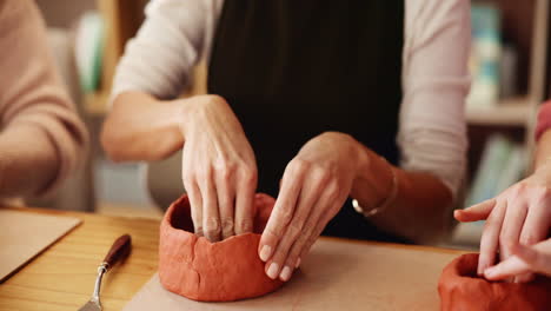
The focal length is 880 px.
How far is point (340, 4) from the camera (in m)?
1.090
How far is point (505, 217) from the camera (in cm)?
76.6
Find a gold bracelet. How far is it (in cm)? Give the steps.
Location: (384, 203)
Endpoints: (362, 213), (397, 182)
Apparent size = sqrt((397 - 362)^2 + (213 - 182)^2) = 47 px
True size ≈ 5.3 cm
Depth = focal length * true size / apparent size = 880 * 5.3 / 47 = 99.2 cm
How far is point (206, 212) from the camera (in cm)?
80.6
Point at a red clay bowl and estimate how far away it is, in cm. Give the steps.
Location: (212, 258)
Endpoints: (159, 249), (281, 283)
Apparent size = sqrt((281 - 159)^2 + (283 - 249)^2) = 127 px
True size ≈ 11.3 cm
Depth = focal length * true size / apparent size = 880 * 11.3 / 127 = 78.3 cm
